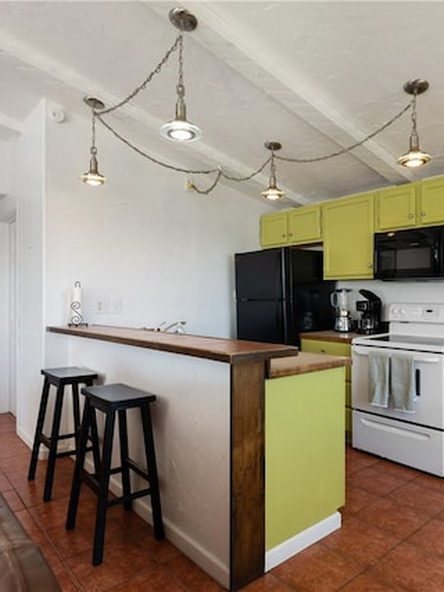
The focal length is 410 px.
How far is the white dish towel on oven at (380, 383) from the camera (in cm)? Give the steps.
Edges: (378, 352), (378, 406)
Real size ≈ 39.6 cm
Size in the image = 406 - 352 = 54 px
Depth = focal length × real size / size in the image = 410 × 39.6 / 54 = 300.7 cm
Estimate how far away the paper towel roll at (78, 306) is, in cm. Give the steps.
Edges: (75, 281), (80, 326)
Real size ≈ 34.9 cm
Size in the image = √((80 - 75)² + (326 - 281)²) = 45 px
Depth = focal length × real size / size in the image = 410 × 34.9 / 45 = 318.0 cm
